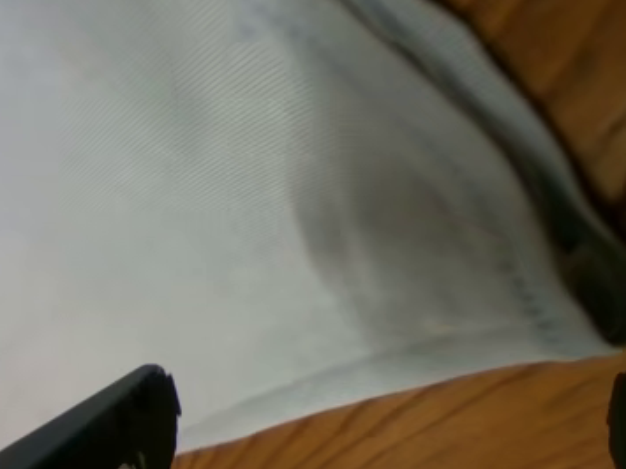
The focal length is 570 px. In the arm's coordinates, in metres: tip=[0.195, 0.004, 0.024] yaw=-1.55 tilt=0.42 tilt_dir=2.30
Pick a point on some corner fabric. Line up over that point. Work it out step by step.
Corner fabric: at (198, 164)
Going straight down, the gripper lands at: (443, 259)
Offset right in the image ~ -0.058 m
Offset up in the image ~ 0.009 m
Image right, in the arm's axes = (cos(yaw), sin(yaw)) = (cos(-1.55), sin(-1.55)) = (0.021, -1.000)
Image up, in the arm's axes = (-sin(yaw), cos(yaw)) = (1.000, 0.021)
Move = offset right * image right + offset up * image up = -0.058 * (0.021, -1.000) + 0.009 * (1.000, 0.021) = (0.008, 0.058) m
Target = tip + move = (0.195, 0.004) + (0.008, 0.058) = (0.203, 0.062) m
Length of the move = sqrt(0.008**2 + 0.058**2) = 0.059 m
Lined up to begin with (within 0.02 m)? 0.059 >= 0.02, so no
